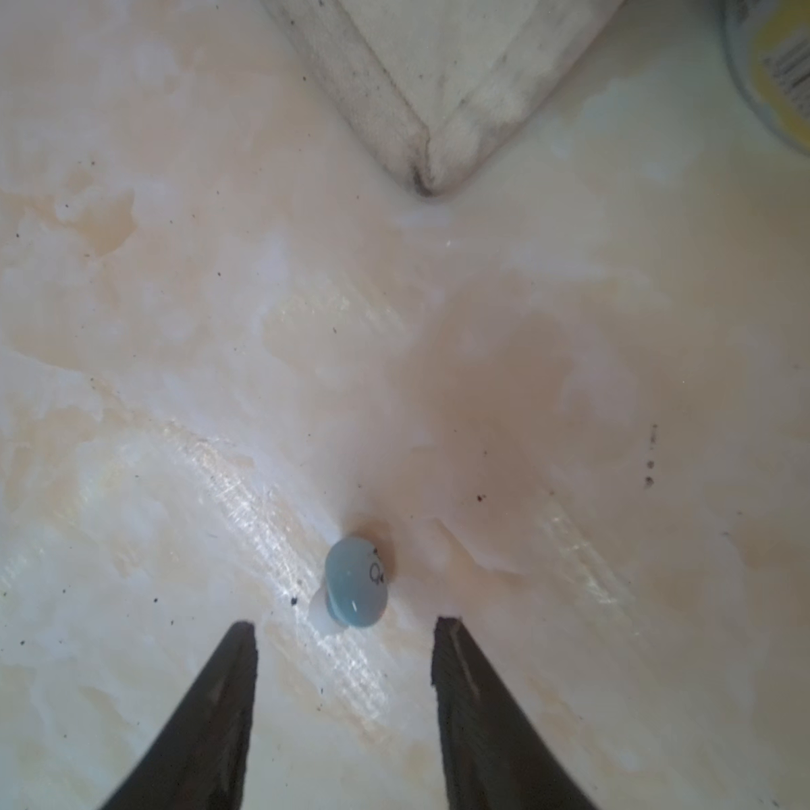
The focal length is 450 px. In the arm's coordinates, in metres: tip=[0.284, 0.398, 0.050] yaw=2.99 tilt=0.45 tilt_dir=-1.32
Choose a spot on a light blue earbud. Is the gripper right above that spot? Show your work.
Light blue earbud: pixel (352, 569)
Where the gripper would land: (357, 600)
Offset right in the image ≈ -0.002 m
Offset up in the image ≈ 0.007 m
Image right, in the arm's axes = (cos(yaw), sin(yaw)) = (cos(2.99), sin(2.99)) = (-0.989, 0.151)
Image up, in the arm's axes = (-sin(yaw), cos(yaw)) = (-0.151, -0.989)
Move = offset right × image right + offset up × image up = -0.002 × (-0.989, 0.151) + 0.007 × (-0.151, -0.989) = (0.001, -0.007) m
Target = tip + move = (0.284, 0.398) + (0.001, -0.007) = (0.285, 0.391) m
Length of the move = √(0.001² + (-0.007)²) = 0.007 m
Lined up (within 0.02 m)? 0.007 < 0.02, so yes
